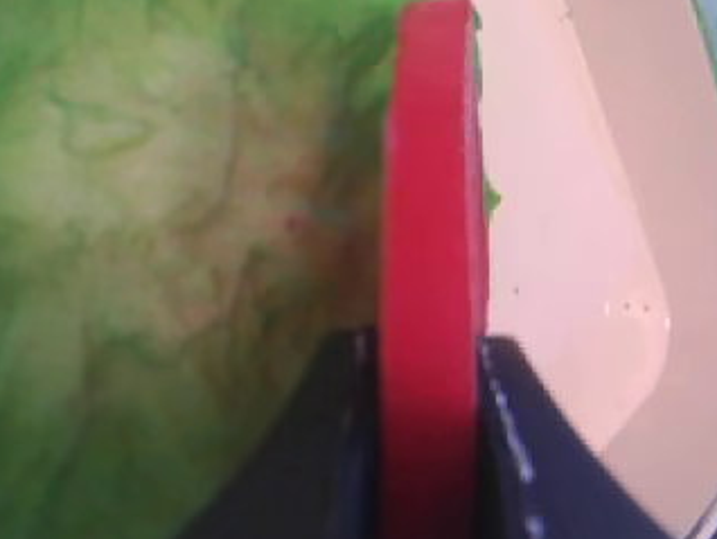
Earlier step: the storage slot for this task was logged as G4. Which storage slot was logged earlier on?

The storage slot logged earlier was G4.

Order pixel [118, 46] and pixel [621, 163] by distance to the camera: which is closest? Return JSON.

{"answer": "pixel [118, 46]"}

The green lettuce near [30, 219] — depth (cm)? Return JSON.

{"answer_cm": 14.2}

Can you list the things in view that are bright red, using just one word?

Slice

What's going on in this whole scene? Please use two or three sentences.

Two dark fingers reach in from the bottom and grip a flat red piece standing on its edge. A blurry green and yellowish lettuce-like surface fills the left side. On the right is the smooth, pale pinkish-cream surface of a tray.

Pixel [702, 452]: more than 20 centimetres from the lens or not? Return JSON.

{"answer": true}

How far does the camera sit from the glossy red tomato slice near [431, 219] (cm)? Return JSON.

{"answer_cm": 9.8}

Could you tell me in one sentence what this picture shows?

A dark two-fingered gripper is holding a red slice on edge, with a crinkly green leafy item on the left and a pale tray on the right.

